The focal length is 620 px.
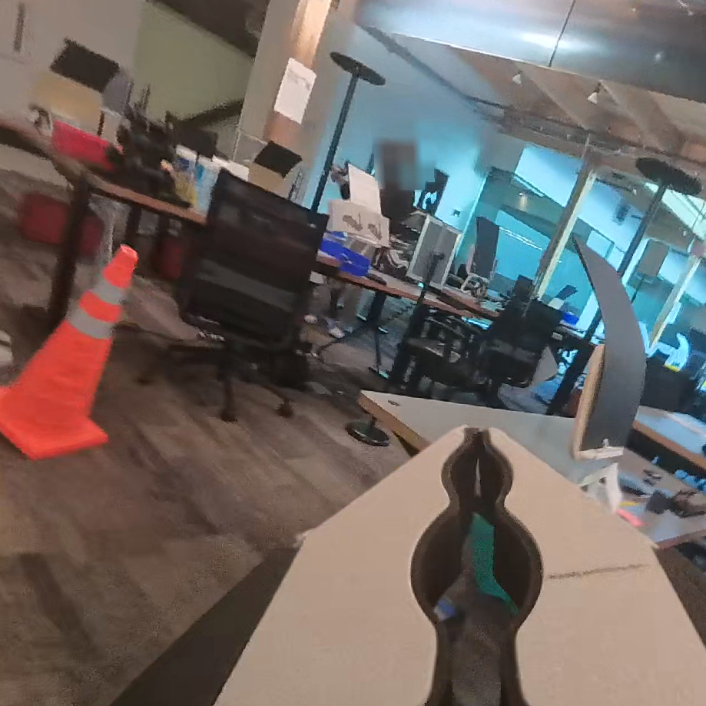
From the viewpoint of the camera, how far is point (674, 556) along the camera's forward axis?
0.269 feet

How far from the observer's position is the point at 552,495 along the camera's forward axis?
10.0 cm

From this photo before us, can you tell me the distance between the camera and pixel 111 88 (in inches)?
195.87

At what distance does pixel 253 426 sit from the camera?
304.7 centimetres

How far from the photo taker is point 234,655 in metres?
0.076

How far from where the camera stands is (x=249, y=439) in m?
2.877
